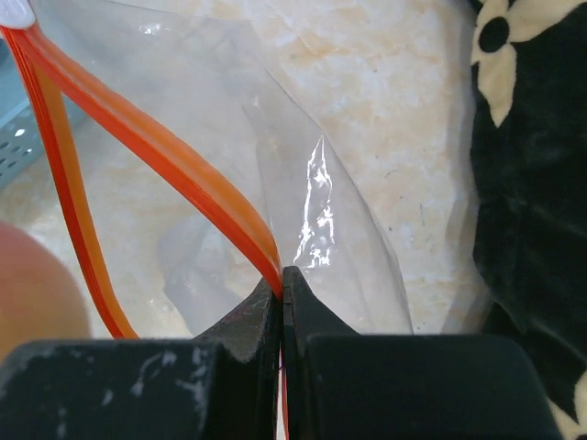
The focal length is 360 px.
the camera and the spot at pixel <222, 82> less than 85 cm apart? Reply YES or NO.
YES
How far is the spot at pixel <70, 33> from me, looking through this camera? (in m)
0.324 m
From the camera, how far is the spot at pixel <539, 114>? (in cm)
29.4 cm
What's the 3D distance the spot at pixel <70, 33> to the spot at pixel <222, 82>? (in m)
0.142 m
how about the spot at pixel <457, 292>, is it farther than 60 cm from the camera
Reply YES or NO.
NO
